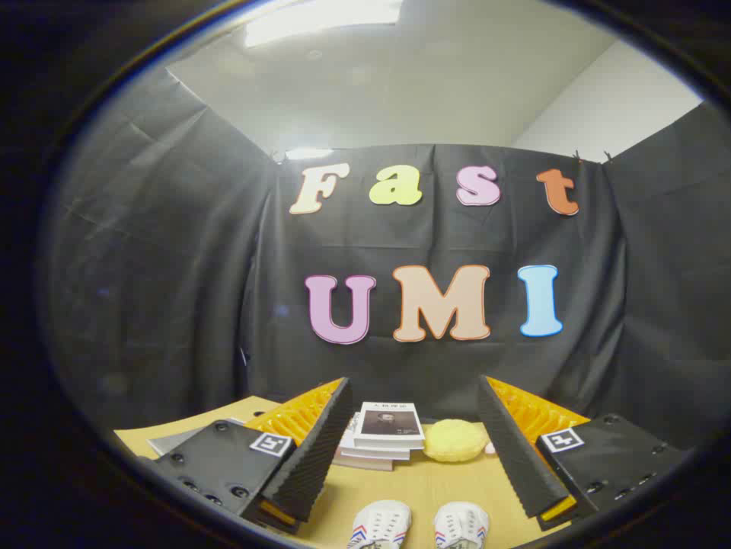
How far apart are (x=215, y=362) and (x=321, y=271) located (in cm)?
71.8

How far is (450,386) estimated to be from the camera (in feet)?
2.793

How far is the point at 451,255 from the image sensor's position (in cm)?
99.4

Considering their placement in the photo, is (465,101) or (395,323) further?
(465,101)

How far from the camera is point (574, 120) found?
0.883 m

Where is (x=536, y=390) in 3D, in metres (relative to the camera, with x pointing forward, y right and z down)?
(0.708, 0.644, 0.531)

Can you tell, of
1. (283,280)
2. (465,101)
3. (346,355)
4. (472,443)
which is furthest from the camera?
(465,101)

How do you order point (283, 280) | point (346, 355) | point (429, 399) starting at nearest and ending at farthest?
point (429, 399)
point (346, 355)
point (283, 280)

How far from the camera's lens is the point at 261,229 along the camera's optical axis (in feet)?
4.240

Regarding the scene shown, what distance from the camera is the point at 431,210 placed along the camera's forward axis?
1074 millimetres

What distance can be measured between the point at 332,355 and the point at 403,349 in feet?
1.029

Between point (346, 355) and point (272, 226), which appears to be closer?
point (346, 355)

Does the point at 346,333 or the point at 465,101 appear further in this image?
the point at 465,101

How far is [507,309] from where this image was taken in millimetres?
859

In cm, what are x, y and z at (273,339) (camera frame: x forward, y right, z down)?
(112.0, -45.7, 34.7)

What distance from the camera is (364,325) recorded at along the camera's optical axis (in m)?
1.023

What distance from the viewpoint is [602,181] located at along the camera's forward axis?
76.7 cm

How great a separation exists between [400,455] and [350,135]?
2.148 m

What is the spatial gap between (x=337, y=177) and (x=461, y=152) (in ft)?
2.292

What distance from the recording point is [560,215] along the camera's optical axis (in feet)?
2.839

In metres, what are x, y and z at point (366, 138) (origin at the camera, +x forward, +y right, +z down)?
(1.679, -0.052, -1.204)

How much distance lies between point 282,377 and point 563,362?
4.030ft

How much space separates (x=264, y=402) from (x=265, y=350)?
11.83 inches
